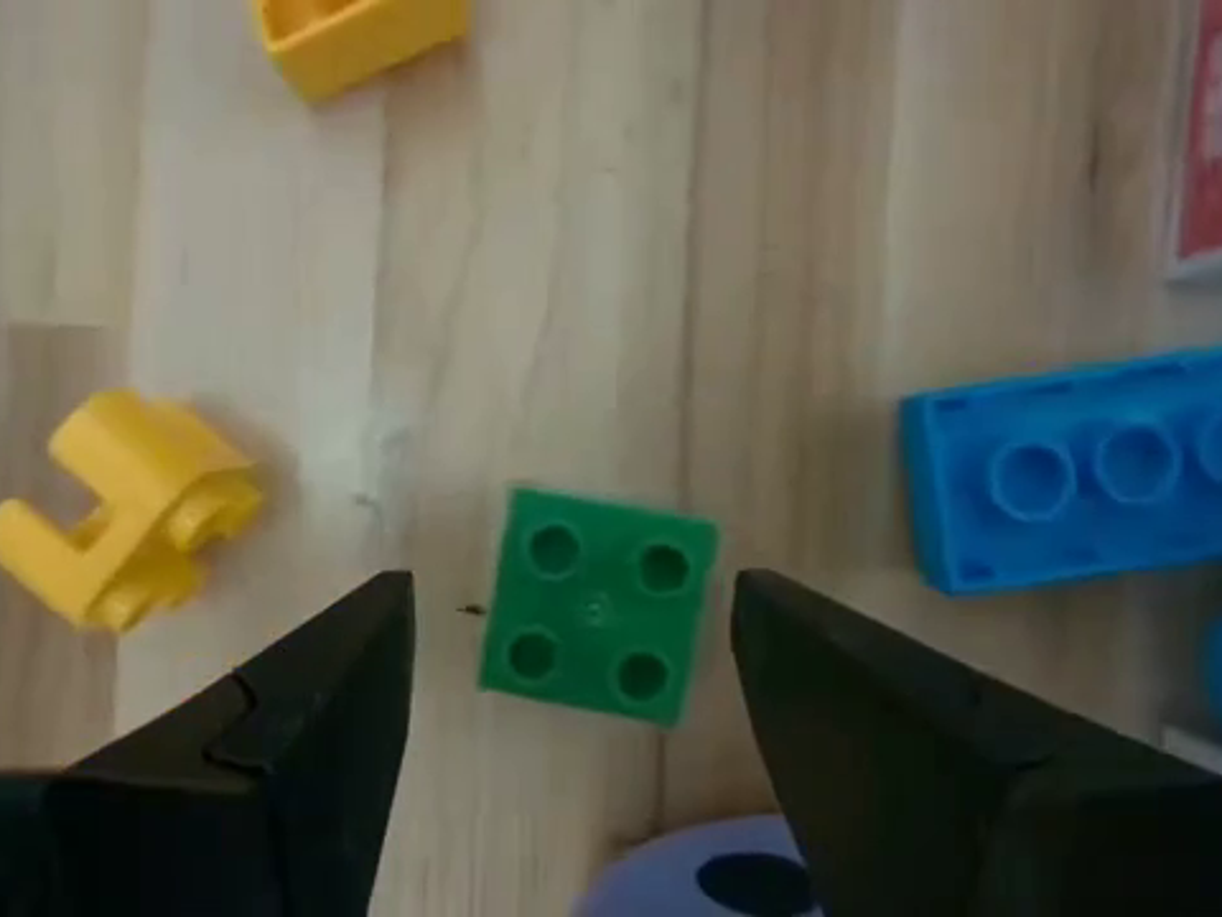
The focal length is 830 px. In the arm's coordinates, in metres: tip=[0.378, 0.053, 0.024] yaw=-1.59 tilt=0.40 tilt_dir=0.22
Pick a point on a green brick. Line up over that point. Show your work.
Green brick: pixel (599, 604)
Spot straight below the gripper: (589, 595)
Offset right in the picture ≈ 0.002 m
Offset up in the picture ≈ -0.001 m
Picture right, in the arm's axes = (cos(yaw), sin(yaw)) = (cos(-1.59), sin(-1.59)) = (-0.019, -1.000)
Picture up, in the arm's axes = (-sin(yaw), cos(yaw)) = (1.000, -0.019)
Move = offset right × picture right + offset up × picture up = 0.002 × (-0.019, -1.000) + (-0.001) × (1.000, -0.019) = (-0.001, -0.002) m
Goal = tip + move = (0.378, 0.053) + (-0.001, -0.002) = (0.377, 0.051) m
Length of the move = √((-0.001)² + (-0.002)²) = 0.002 m
Lined up to begin with (within 0.02 m)? 0.002 < 0.02, so yes
